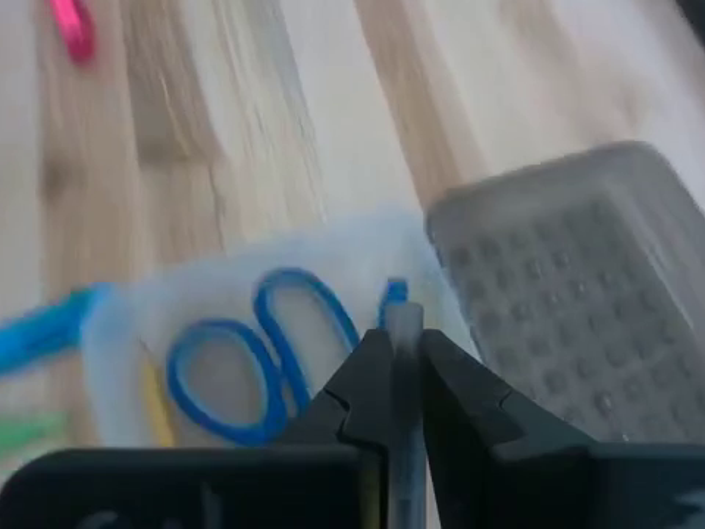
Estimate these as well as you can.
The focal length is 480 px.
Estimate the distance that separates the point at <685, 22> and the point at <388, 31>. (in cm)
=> 21.4 cm.
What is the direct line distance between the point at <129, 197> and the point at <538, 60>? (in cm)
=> 25.0 cm.
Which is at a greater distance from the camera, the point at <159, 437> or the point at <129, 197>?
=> The point at <129, 197>.
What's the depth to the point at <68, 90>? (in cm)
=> 24.4 cm.
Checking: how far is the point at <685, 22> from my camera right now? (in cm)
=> 32.8 cm.
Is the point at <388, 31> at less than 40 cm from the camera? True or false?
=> True.
